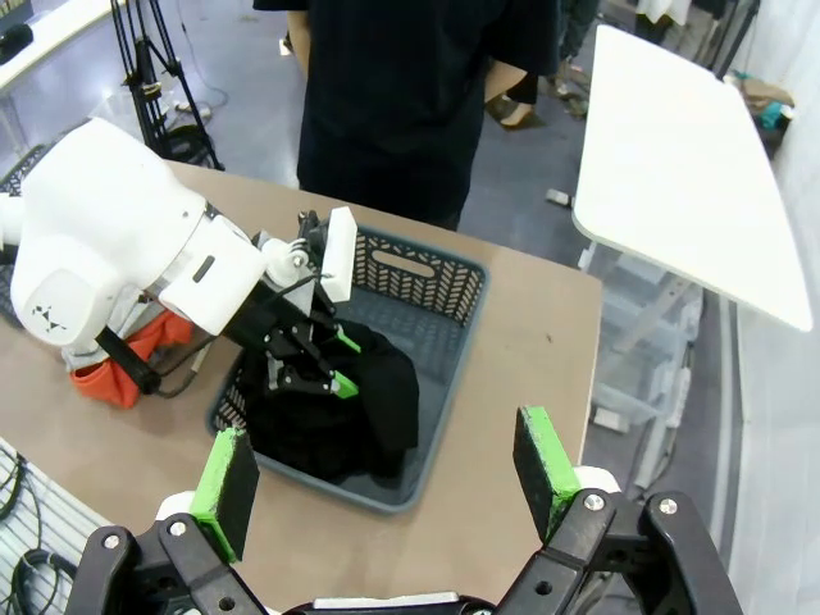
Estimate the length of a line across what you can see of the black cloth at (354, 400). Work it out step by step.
Real span ≈ 18.2 cm
Edges: (245, 408), (418, 396)
Apparent span = sqrt((418 - 245)^2 + (408 - 396)^2) = 173 px
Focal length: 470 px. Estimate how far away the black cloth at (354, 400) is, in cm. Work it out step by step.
Distance from the camera = focal length * real span / apparent span = 470 * 18.2 / 173 = 49.4 cm
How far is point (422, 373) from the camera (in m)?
0.60
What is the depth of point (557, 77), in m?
2.73
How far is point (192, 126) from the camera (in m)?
2.17
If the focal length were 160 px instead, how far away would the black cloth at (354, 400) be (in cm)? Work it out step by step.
Distance from the camera = focal length * real span / apparent span = 160 * 18.2 / 173 = 16.8 cm
